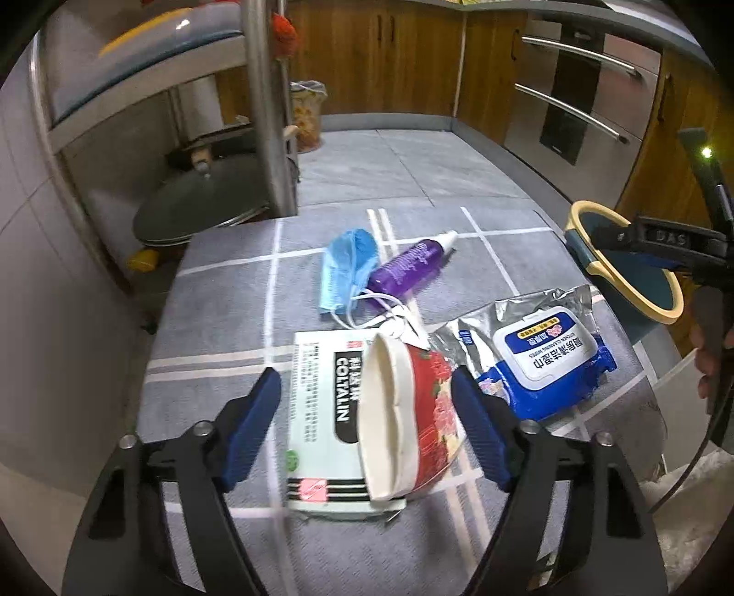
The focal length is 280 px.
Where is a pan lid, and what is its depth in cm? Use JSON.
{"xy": [197, 211], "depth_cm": 36.8}
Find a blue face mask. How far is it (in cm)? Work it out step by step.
Position in the image: (346, 271)
Edges: (345, 314), (353, 229)
Size in the image = sqrt((353 - 345)**2 + (314 - 229)**2) = 85 px
True size ~ 7.5 cm
Depth = focal length * true size / size in the image = 280 * 7.5 / 85 = 24.7 cm
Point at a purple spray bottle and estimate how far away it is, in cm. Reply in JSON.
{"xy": [406, 268], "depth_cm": 24.7}
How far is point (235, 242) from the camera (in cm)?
31.0
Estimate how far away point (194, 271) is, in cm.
28.0
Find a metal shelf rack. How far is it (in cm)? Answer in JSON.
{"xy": [266, 106], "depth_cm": 24.7}
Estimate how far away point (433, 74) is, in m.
1.055
